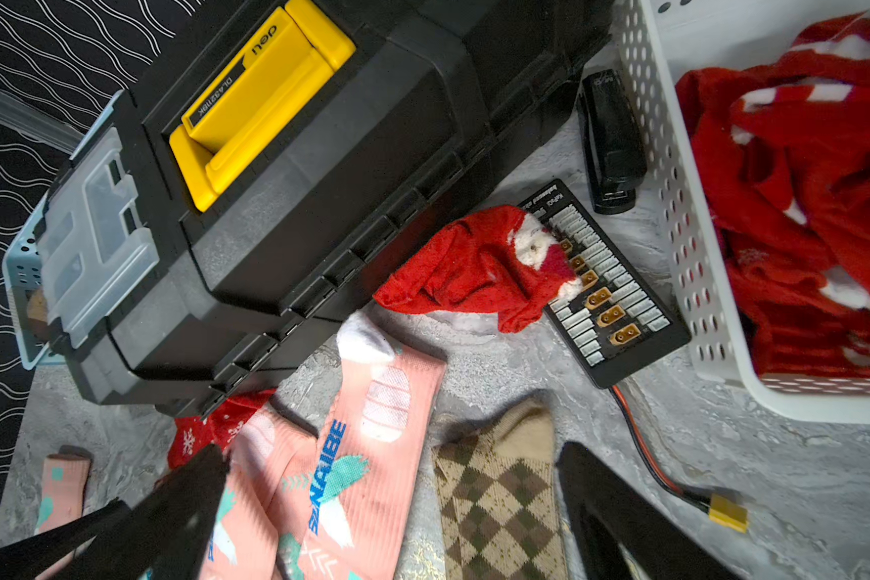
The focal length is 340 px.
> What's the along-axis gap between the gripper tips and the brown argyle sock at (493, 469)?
The brown argyle sock at (493, 469) is 10.4 cm ahead.
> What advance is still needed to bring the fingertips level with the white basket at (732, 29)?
26.0 cm forward.
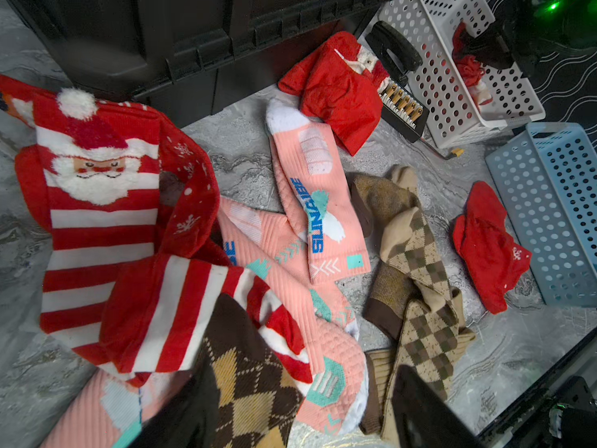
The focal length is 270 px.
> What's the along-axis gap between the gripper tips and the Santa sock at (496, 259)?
The Santa sock at (496, 259) is 27.9 cm ahead.
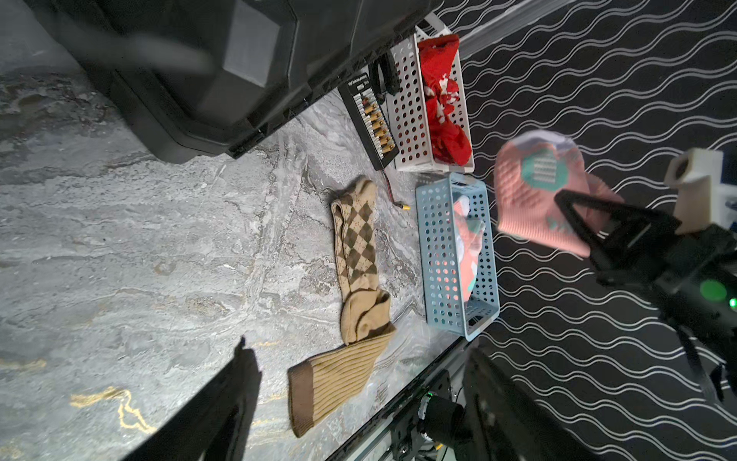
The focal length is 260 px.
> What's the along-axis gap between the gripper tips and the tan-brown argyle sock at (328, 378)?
The tan-brown argyle sock at (328, 378) is 14.4 cm ahead.
